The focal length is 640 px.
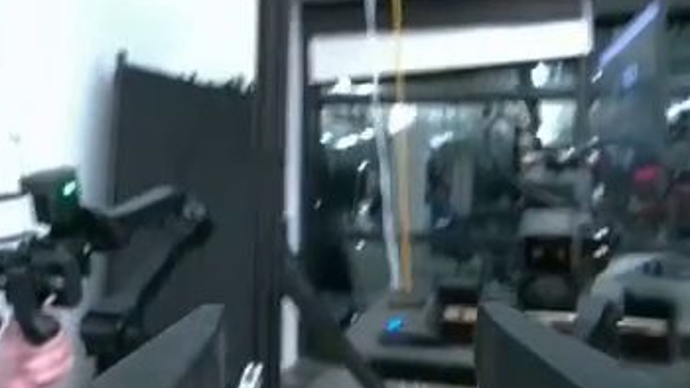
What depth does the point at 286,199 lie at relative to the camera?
2.696 feet

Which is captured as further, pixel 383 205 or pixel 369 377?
pixel 383 205

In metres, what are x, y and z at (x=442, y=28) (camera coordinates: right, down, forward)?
(0.417, -0.714, 2.824)

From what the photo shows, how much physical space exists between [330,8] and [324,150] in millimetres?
706

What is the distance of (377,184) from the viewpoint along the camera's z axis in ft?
10.510

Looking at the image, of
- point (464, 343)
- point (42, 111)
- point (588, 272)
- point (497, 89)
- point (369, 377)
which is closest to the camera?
point (588, 272)

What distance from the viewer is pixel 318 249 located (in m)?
3.308

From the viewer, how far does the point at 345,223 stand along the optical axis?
326.5 centimetres

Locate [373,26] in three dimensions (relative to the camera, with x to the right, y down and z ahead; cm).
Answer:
(12.2, -74.4, 288.8)

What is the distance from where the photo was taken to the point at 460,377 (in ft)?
3.450

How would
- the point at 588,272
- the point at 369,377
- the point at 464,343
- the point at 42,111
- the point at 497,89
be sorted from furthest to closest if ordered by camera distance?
the point at 497,89 → the point at 42,111 → the point at 464,343 → the point at 369,377 → the point at 588,272

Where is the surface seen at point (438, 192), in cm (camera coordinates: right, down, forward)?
(44.7, -0.7, 313.0)

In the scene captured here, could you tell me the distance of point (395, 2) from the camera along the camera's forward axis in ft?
9.321

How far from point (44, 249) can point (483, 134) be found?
2.606m

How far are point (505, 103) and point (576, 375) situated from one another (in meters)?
3.069

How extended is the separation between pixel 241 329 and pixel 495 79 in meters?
2.375

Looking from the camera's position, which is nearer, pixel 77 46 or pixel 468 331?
pixel 468 331

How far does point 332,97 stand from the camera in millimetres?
3234

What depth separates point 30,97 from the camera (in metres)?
2.490

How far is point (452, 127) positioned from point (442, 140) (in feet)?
0.260

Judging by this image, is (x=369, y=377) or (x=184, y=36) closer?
(x=369, y=377)

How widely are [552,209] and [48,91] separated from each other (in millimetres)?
2473

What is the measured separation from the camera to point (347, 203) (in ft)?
10.678
